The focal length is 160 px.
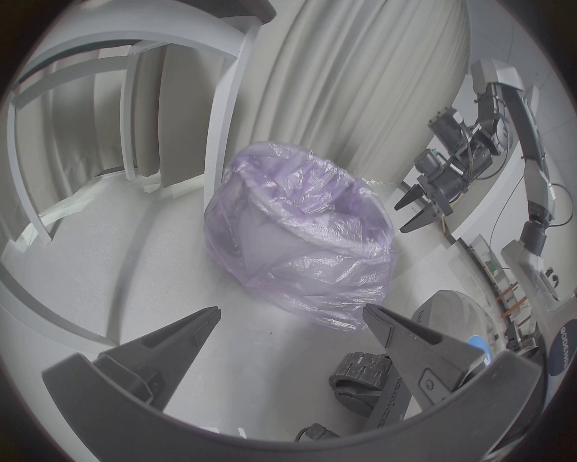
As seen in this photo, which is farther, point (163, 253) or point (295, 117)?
point (295, 117)

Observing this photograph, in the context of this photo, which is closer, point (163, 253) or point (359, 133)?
point (163, 253)

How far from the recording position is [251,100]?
0.33 metres

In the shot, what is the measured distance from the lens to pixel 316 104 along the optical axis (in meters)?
0.45

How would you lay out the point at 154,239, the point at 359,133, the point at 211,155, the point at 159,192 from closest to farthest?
the point at 211,155 → the point at 154,239 → the point at 159,192 → the point at 359,133

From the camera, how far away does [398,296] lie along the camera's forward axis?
0.46 meters

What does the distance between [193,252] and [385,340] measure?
0.36 metres

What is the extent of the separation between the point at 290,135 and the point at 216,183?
1.106ft

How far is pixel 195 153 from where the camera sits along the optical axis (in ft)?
1.31

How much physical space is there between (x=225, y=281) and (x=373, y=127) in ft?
3.40

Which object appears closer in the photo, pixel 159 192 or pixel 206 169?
pixel 206 169

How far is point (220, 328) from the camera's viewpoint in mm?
242

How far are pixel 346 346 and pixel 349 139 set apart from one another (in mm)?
870

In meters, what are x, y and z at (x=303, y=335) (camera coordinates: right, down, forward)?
(0.032, 0.214, 0.284)

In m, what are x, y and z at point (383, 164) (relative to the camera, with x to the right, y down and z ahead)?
(0.881, -0.626, 1.231)

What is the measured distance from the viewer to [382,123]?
71.3 cm

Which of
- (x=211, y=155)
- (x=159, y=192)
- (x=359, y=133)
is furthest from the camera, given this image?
(x=359, y=133)

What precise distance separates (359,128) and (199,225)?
33.16 inches

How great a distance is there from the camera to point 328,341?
28.9 centimetres

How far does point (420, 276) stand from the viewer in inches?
23.19

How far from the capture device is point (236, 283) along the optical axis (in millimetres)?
308

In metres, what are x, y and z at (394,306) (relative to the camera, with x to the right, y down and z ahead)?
(0.353, 0.247, 0.420)

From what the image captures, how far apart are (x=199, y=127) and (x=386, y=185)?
6.595 feet
